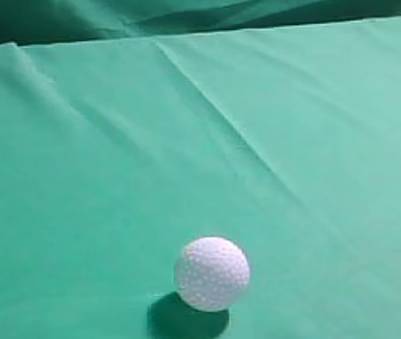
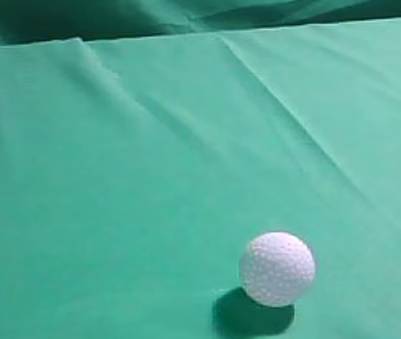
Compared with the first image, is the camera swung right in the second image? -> No
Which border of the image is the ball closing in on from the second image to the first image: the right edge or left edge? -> Left edge
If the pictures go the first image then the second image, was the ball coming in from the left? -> Yes
